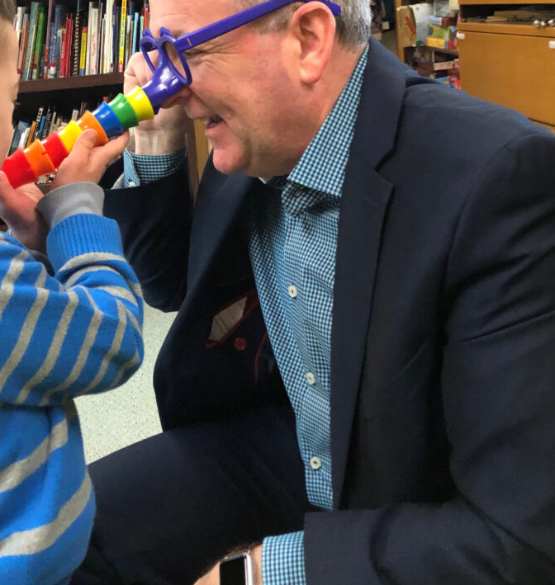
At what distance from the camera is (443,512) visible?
849 millimetres

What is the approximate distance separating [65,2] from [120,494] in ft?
7.84

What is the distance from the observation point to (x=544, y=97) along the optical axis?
2.94 metres

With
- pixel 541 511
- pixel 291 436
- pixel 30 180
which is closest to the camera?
pixel 541 511

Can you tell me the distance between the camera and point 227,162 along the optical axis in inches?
42.0

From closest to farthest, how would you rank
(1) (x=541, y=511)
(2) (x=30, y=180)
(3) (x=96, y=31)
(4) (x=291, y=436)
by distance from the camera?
(1) (x=541, y=511) < (2) (x=30, y=180) < (4) (x=291, y=436) < (3) (x=96, y=31)

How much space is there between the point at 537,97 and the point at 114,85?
1707 millimetres

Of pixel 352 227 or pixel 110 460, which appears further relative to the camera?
pixel 110 460

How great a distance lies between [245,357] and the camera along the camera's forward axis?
1308 millimetres

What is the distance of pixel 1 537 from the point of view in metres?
0.76

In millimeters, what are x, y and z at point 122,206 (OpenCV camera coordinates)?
(-285, -158, 1344)

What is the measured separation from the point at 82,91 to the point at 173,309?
189cm

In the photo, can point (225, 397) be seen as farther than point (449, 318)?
Yes

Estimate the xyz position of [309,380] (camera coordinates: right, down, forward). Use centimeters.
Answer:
(5, 13, 109)

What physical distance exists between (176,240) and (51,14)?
188 cm

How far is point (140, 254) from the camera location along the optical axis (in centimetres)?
138

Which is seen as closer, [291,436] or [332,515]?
[332,515]

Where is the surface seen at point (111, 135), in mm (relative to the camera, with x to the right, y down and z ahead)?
(-241, -227, 1053)

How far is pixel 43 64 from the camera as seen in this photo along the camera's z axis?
2.88 metres

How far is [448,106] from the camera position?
0.93 meters

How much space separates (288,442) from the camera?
1277 millimetres

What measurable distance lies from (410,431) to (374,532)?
0.40 feet

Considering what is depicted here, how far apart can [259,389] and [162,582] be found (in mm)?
363
